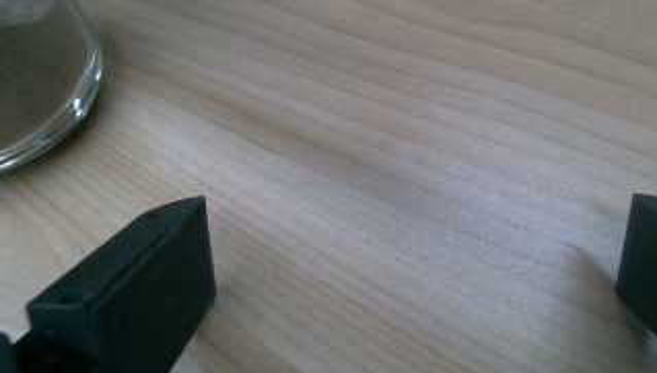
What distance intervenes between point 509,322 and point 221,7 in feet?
0.40

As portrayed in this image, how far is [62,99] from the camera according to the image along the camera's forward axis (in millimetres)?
111

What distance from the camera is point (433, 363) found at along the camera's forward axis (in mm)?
89

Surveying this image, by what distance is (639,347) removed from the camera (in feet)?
0.28

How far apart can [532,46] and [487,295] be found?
0.07 meters

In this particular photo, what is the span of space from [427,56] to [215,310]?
0.09 meters

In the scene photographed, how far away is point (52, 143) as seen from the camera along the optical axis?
0.11m

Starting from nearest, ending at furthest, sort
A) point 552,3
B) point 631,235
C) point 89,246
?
1. point 631,235
2. point 89,246
3. point 552,3

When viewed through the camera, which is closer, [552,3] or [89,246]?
[89,246]

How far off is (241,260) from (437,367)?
0.05 m

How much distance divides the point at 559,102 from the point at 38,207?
13.5 centimetres

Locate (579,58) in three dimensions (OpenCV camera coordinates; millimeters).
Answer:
(72, -36, 121)

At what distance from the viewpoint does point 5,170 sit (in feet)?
0.37

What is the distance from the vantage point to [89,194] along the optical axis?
0.12 m

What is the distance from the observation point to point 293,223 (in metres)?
0.11

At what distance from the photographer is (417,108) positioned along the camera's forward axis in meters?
0.12

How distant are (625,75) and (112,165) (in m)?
0.14

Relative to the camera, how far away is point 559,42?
0.12 m

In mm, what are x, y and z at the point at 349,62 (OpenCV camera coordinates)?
(6, -35, 127)

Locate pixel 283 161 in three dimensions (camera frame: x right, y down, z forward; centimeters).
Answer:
(-1.1, -0.6, 11.4)

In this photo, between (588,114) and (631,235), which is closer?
(631,235)

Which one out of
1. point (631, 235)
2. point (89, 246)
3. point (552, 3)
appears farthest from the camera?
point (552, 3)

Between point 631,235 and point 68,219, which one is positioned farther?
point 68,219
